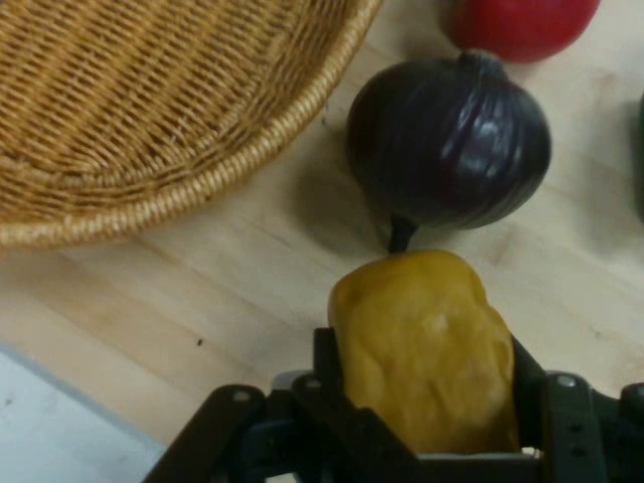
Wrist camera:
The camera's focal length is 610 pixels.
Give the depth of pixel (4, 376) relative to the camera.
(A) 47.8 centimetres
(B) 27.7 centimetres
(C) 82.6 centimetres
B

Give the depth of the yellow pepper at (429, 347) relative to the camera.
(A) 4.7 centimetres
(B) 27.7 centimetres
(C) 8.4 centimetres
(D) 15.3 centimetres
D

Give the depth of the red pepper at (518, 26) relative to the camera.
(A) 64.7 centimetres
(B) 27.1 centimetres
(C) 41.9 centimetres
B

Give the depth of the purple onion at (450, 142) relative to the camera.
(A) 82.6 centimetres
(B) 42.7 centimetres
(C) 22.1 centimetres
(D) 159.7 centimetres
C

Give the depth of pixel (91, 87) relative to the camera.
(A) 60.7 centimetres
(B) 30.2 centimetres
B

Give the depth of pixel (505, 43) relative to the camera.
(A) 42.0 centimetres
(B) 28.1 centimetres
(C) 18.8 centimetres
B

